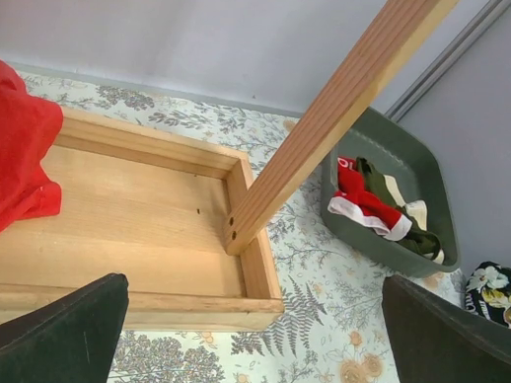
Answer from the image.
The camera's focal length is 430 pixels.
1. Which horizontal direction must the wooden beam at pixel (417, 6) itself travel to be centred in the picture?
Left
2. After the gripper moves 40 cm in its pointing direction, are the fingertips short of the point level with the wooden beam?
No
